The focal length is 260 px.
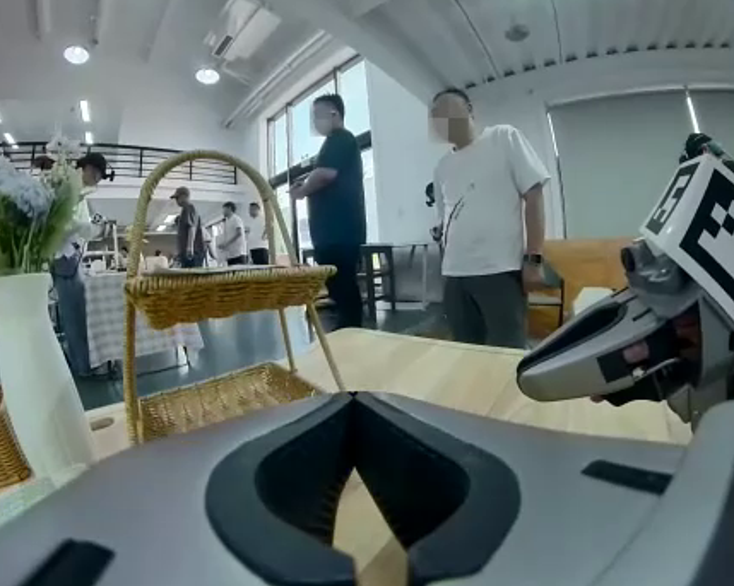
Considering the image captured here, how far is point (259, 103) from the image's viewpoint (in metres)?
4.25

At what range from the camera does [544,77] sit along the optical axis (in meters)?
2.04

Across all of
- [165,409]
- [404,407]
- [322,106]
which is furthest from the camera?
[322,106]

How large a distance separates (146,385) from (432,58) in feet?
11.87

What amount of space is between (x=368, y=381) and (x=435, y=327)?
208.2 centimetres

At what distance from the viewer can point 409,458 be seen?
7.5 cm

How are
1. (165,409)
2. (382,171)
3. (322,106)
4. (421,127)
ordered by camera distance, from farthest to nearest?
(382,171) > (421,127) > (322,106) > (165,409)

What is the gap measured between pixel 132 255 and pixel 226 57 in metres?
5.57

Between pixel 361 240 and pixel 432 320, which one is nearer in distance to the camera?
pixel 361 240

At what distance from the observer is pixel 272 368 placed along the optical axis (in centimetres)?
40.2

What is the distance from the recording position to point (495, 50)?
182.6cm

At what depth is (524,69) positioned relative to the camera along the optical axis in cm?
207.8

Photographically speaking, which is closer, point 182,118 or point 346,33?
point 346,33

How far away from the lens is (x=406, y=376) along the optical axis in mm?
465

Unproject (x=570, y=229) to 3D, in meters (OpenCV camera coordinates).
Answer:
(2.371, -0.689, 2.530)

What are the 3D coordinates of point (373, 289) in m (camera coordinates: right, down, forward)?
(0.073, -0.035, 2.721)

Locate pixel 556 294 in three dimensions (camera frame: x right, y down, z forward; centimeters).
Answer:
(194.4, 4.6, 234.4)

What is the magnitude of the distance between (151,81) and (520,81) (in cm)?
602.3

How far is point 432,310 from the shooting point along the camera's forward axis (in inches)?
122.37

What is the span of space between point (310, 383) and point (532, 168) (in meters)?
1.05

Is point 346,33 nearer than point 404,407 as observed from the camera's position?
No

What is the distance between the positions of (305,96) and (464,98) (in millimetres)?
4656

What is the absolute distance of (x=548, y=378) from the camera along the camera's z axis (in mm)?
149
